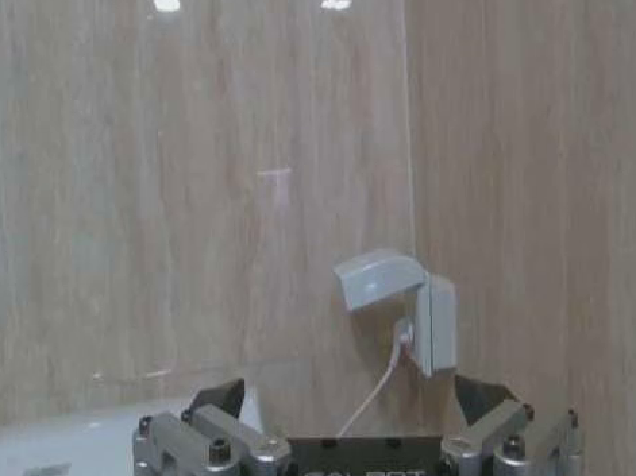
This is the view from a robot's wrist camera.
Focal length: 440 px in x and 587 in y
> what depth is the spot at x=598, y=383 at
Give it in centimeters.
~31.8 cm
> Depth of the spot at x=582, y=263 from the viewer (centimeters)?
~33.3 cm
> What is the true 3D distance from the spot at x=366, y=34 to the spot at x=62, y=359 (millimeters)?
~598 mm
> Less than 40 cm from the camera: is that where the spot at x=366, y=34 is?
Nope
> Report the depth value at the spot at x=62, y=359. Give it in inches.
~25.3 in
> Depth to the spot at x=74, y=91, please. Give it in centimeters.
~66.4 cm
